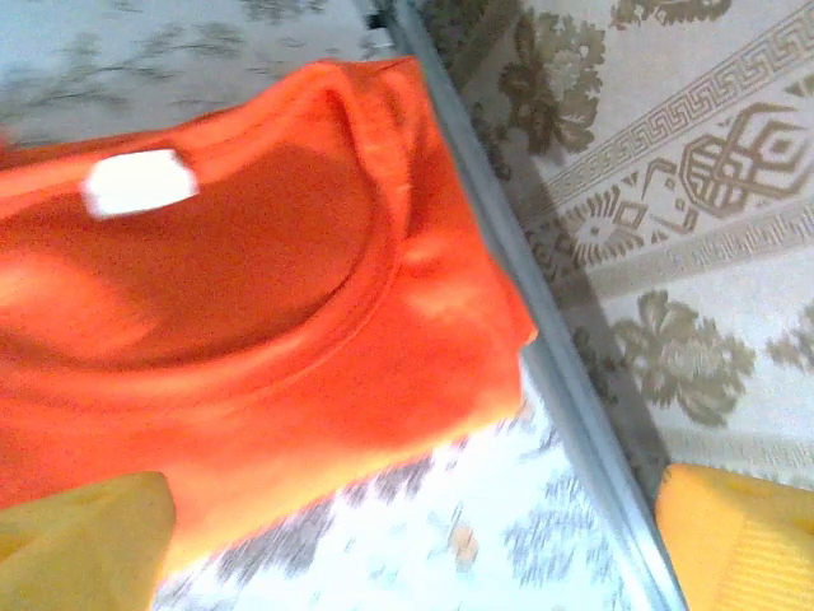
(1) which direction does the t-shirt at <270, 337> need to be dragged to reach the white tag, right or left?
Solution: left
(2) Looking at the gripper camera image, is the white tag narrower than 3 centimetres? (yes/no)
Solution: yes
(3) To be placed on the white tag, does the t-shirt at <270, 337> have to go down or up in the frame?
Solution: up
